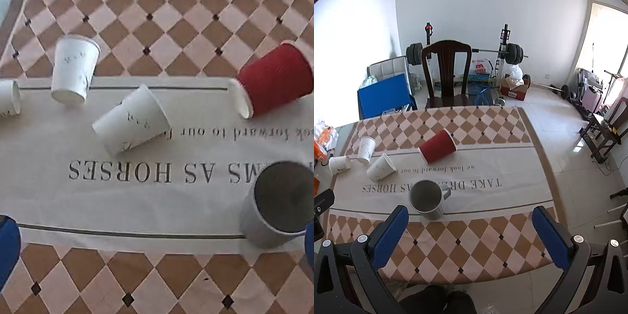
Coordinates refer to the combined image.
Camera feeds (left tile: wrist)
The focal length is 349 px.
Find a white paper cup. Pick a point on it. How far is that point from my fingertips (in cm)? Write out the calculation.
Where the fingertips would meet: pixel (157, 206), depth ≈ 13.1 cm
White paper cup: pixel (130, 120), depth ≈ 45.2 cm
Ahead = object depth - fingertip depth = 45.2 - 13.1 = 32.1 cm
Right of the fingertips ≈ -3.6 cm
Down from the fingertips ≈ -2.9 cm
Distance = sqrt(ahead^2 + right^2 + down^2) = sqrt(32.1^2 + (-3.6)^2 + (-2.9)^2) = 32.4 cm
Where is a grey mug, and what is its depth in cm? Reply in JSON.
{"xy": [282, 204], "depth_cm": 40.3}
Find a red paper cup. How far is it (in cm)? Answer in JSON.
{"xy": [277, 78], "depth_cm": 46.1}
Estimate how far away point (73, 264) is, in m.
0.41
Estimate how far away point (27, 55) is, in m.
0.60
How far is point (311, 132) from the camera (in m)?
0.50
